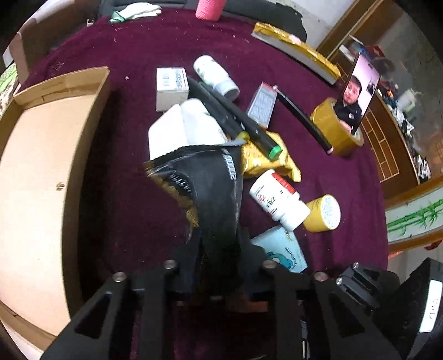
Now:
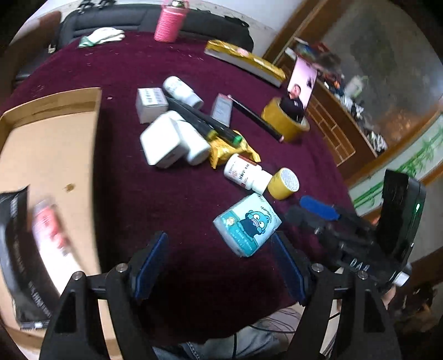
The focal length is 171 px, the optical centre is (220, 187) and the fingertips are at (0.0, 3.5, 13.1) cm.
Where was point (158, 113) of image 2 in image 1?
[175, 101]
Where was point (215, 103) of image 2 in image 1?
[256, 94]
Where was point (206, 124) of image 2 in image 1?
[237, 122]
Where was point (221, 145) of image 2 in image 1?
[253, 154]
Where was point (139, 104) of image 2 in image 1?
[155, 87]
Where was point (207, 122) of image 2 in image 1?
[240, 120]
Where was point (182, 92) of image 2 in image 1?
[213, 76]
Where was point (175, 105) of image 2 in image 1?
[202, 92]
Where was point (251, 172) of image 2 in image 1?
[283, 200]
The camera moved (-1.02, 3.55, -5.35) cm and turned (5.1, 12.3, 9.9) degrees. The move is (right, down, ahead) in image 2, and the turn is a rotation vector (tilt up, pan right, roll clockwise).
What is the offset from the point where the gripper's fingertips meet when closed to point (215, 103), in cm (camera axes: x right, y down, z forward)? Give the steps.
Match in image 1: (256, 94)
Lens distortion: too large to triangulate
Depth by eye: about 26.8 cm
Right of the camera: about -0.7 cm
Down from the camera: about -14.4 cm
From the fingertips = (right, down, depth) - fingertips = (-0.7, -14.4, 26.8) - (0.0, 3.5, 13.1) = (-0.7, -17.9, 13.7) cm
If I closed now, would that point be between the fingertips? no
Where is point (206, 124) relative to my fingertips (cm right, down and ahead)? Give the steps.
Match in image 1: (237, 122)
Lens distortion: too large to triangulate
Depth by eye: about 21.8 cm
Right of the camera: about -1.8 cm
Down from the camera: about -8.5 cm
From the fingertips = (right, down, depth) - fingertips = (-1.8, -8.5, 21.8) - (0.0, 3.5, 13.1) = (-1.8, -12.0, 8.7) cm
If I closed now, would that point be between the fingertips? no
